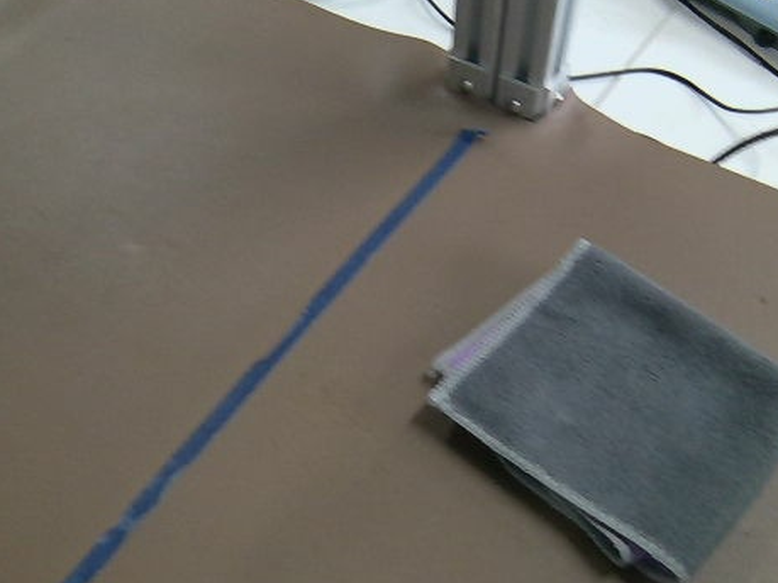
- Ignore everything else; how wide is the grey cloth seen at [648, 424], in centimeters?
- roughly 13.7 centimeters
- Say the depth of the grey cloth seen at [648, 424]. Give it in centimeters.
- roughly 34.5 centimeters
